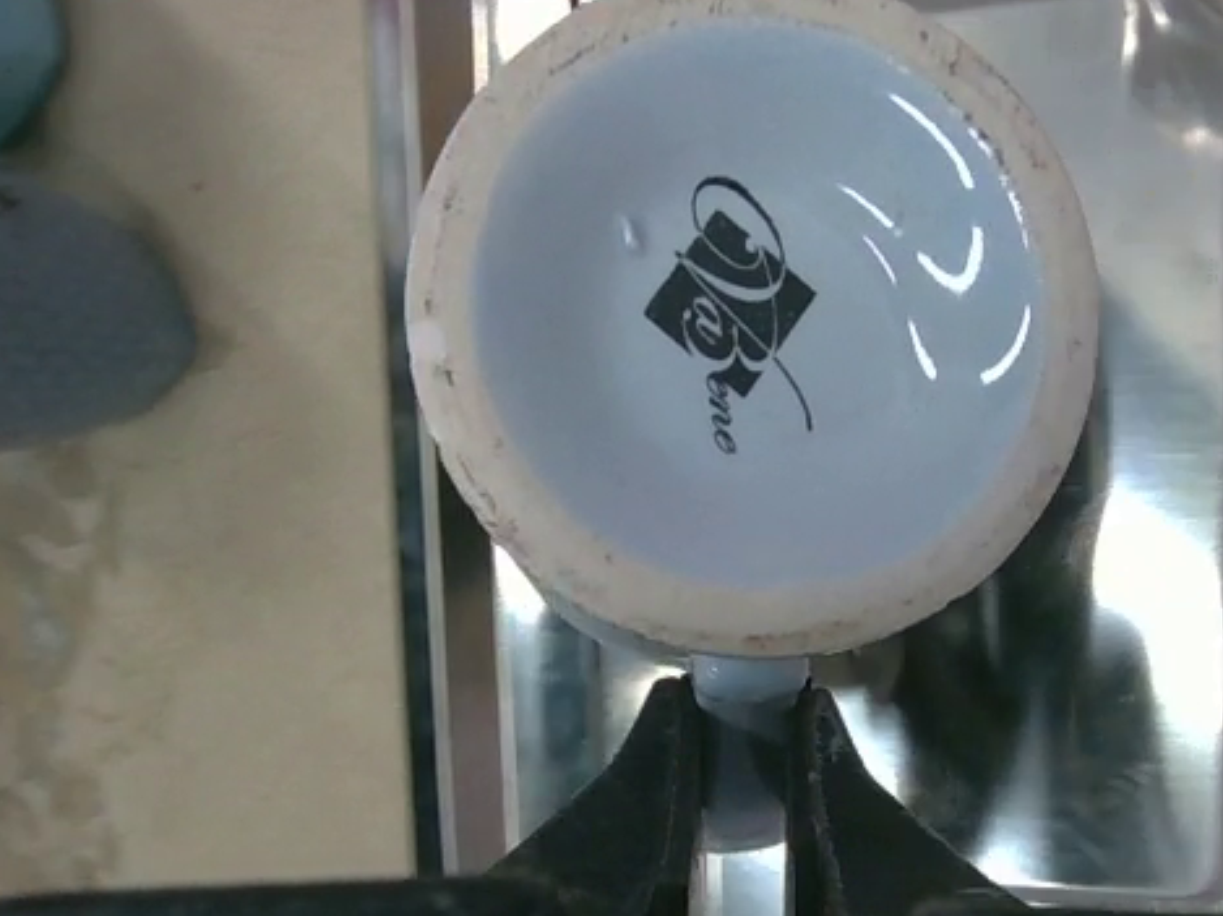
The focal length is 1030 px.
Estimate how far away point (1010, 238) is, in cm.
9.8
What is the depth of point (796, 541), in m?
0.10
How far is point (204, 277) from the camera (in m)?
0.24
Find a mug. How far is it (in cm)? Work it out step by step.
Position in the image: (752, 277)
Edges: (544, 38), (964, 593)
Size in pixels = √((964 - 544)² + (593 - 38)²) = 696 px
Actual size ≈ 6.4 cm
Distance from the camera = focal length · actual size / size in pixels = 1030 · 6.4 / 696 = 9.5 cm
